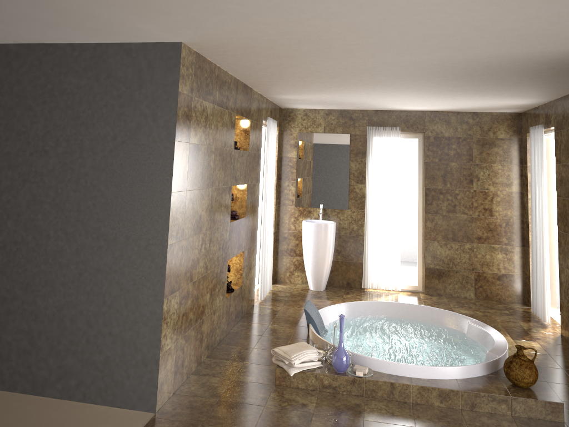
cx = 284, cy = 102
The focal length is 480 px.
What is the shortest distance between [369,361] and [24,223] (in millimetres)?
2788

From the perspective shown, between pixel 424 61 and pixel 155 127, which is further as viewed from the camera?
pixel 424 61

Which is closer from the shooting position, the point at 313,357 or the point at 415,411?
the point at 415,411

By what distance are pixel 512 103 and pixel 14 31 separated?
205 inches

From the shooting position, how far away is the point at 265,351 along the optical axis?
4.27 m

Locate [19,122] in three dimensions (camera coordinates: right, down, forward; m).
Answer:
(-2.00, 0.15, 3.63)

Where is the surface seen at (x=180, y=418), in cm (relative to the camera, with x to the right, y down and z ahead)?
(-67, 204, 310)

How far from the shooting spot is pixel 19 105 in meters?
3.66

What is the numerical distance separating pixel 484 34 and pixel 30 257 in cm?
347

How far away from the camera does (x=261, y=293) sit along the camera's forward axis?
582 centimetres

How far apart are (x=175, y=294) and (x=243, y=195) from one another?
6.35 feet

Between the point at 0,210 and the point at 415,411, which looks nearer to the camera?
the point at 415,411

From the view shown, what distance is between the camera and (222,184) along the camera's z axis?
4.44m

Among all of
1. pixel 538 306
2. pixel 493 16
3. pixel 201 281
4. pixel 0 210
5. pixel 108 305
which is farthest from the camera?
pixel 538 306

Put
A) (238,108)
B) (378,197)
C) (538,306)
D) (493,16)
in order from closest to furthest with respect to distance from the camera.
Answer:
(493,16), (238,108), (538,306), (378,197)

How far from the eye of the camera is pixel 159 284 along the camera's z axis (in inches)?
128

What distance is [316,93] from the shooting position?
18.5 ft

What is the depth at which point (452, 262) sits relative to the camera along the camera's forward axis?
647cm

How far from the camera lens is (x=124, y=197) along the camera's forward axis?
3394 mm

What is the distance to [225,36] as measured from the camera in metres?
3.29

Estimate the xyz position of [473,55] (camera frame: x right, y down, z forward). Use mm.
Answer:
(1382, -348, 3508)

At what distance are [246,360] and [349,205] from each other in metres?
3.12

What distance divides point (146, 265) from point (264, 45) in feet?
5.70
